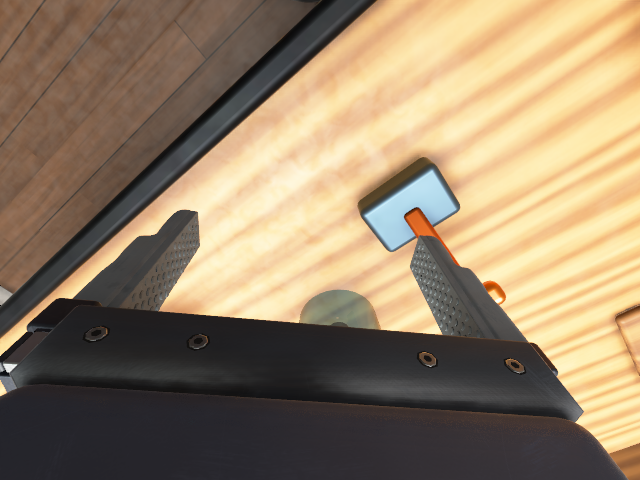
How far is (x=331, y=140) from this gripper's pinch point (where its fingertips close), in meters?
0.214

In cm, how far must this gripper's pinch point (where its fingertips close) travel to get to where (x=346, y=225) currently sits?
23.6

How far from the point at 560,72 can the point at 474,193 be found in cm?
14.0

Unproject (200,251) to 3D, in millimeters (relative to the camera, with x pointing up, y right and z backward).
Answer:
(-15, -154, -410)

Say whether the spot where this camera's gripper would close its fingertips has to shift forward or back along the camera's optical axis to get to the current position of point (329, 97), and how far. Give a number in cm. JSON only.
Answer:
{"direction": "forward", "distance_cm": 16.3}

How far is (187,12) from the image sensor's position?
1018 mm

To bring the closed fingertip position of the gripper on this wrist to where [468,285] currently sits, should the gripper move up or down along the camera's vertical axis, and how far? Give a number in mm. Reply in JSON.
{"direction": "down", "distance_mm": 18}

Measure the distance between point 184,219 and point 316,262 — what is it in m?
0.284

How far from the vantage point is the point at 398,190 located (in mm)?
334

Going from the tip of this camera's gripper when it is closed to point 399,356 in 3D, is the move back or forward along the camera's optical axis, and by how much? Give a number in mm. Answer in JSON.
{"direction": "back", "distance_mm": 93}

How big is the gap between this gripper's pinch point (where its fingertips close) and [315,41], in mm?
208

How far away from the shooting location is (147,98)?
1.134 metres

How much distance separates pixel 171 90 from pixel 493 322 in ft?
4.254

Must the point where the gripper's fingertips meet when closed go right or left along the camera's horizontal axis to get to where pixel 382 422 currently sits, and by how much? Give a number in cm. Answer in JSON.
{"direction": "right", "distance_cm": 1.7}

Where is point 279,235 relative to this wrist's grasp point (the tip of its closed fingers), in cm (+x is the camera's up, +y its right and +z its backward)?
(0.6, -4.6, -23.7)

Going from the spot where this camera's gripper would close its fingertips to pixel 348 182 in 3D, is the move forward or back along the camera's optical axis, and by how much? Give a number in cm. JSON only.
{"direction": "forward", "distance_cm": 20.6}

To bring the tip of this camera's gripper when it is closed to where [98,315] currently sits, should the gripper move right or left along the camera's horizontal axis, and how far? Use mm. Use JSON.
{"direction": "left", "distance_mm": 44}

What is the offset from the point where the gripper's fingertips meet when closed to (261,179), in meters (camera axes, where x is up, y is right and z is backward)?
(0.070, -0.062, -0.203)

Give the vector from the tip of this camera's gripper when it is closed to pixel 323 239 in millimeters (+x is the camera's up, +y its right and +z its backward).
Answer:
(1, 10, -241)

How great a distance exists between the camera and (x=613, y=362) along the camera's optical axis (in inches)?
20.45
